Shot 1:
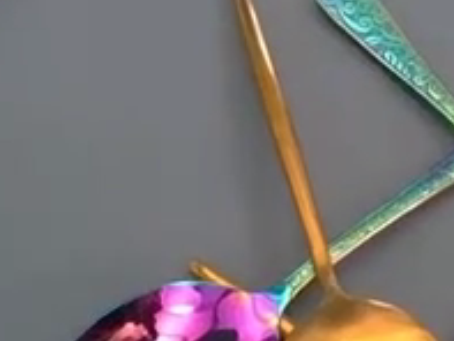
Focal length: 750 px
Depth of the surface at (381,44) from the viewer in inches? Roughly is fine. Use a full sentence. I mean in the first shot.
The distance between the lens and the surface at (381,44) is 11 in.

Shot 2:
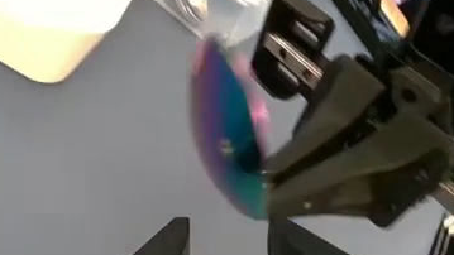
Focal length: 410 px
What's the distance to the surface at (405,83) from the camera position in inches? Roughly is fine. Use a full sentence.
From the viewpoint of this photo, the surface at (405,83) is 8 in away.

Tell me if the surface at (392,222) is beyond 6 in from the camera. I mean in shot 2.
Yes.

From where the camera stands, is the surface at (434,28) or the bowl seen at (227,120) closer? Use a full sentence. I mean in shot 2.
In the depth comparison of the surface at (434,28) and the bowl seen at (227,120), the closer one is the bowl seen at (227,120).

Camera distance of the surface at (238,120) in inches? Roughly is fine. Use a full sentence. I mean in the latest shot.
The z-distance from the camera to the surface at (238,120) is 5 in.

